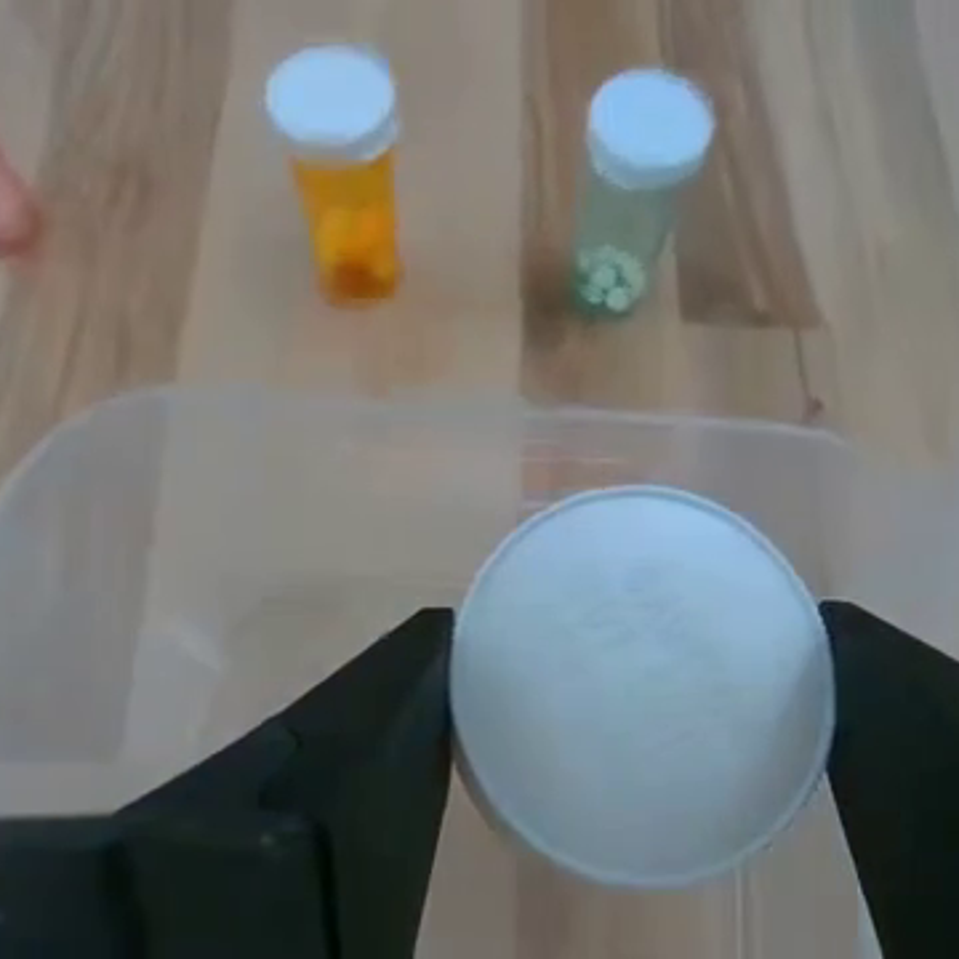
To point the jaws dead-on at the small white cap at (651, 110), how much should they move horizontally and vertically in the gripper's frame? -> To line the gripper up with the small white cap at (651, 110) in its own frame, it should move 0.017 m to the right and 0.066 m up.
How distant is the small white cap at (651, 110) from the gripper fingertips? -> Right now, the small white cap at (651, 110) is 0.122 m from the gripper tips.
